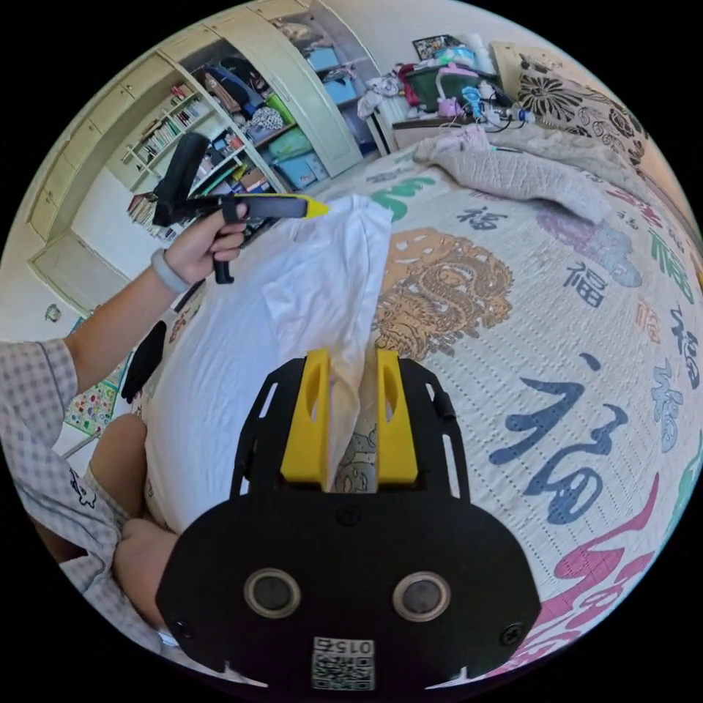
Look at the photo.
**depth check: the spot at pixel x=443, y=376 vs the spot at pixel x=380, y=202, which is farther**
spot at pixel x=380, y=202

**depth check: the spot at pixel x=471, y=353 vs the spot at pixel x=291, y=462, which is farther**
spot at pixel x=471, y=353

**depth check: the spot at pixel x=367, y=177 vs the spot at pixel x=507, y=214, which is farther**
spot at pixel x=367, y=177

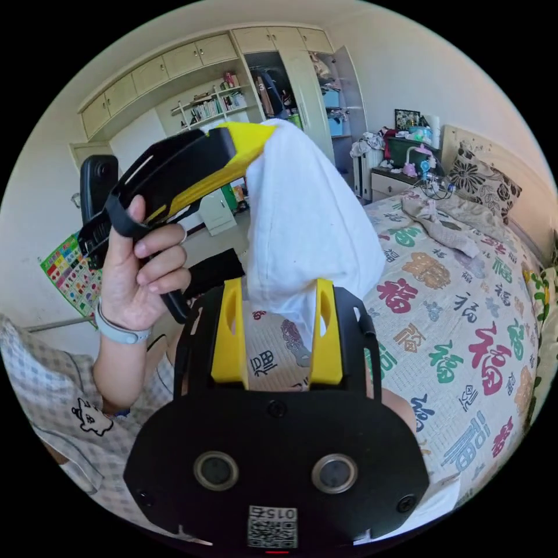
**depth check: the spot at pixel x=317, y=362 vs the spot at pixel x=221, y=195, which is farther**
spot at pixel x=221, y=195

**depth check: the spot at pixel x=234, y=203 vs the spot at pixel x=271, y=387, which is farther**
spot at pixel x=234, y=203

